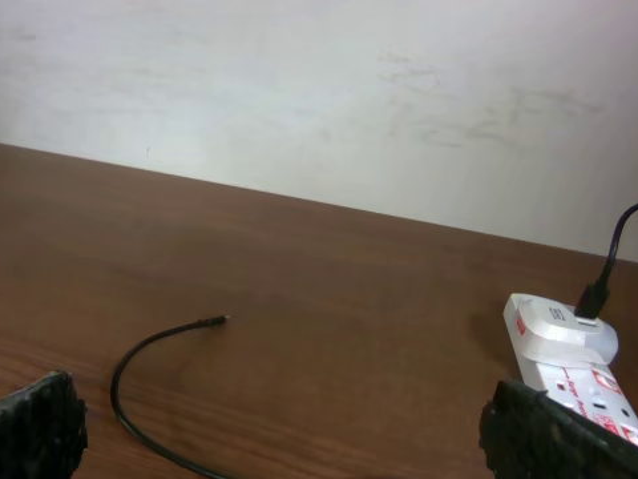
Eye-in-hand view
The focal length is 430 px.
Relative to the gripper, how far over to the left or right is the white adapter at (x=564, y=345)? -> 210 mm right
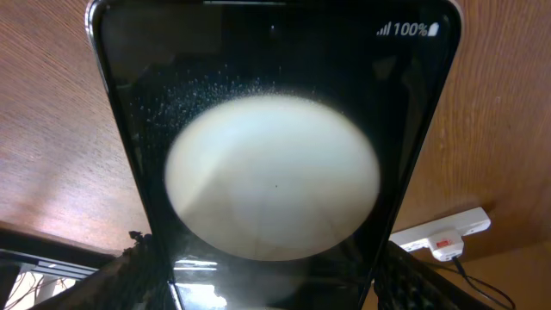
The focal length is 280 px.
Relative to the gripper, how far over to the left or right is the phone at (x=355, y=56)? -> 17 mm right
